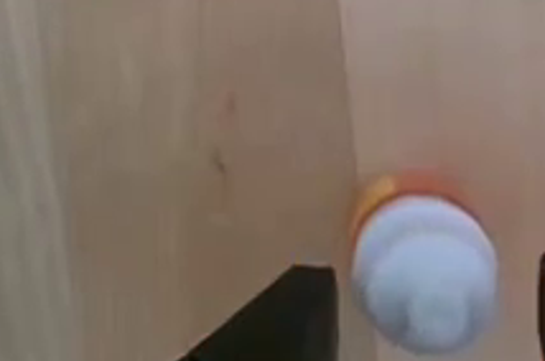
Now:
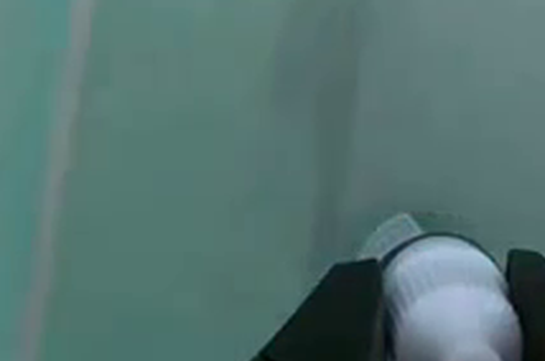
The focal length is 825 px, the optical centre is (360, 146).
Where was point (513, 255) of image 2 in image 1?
on the gripper
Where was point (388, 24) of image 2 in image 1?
out of view
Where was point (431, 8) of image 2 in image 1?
out of view
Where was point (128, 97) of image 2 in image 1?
out of view
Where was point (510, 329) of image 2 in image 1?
on the gripper
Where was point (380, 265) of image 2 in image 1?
on the gripper
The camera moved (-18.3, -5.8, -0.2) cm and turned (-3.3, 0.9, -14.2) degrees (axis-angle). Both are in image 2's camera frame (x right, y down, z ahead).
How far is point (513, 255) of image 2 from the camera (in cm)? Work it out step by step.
Same point in image 1: it moves with the camera, so can't triangulate
Estimated depth: about 10.5 cm
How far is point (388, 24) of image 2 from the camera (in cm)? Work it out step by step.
Same point in image 1: out of view, so can't triangulate
Estimated depth: about 12.7 cm
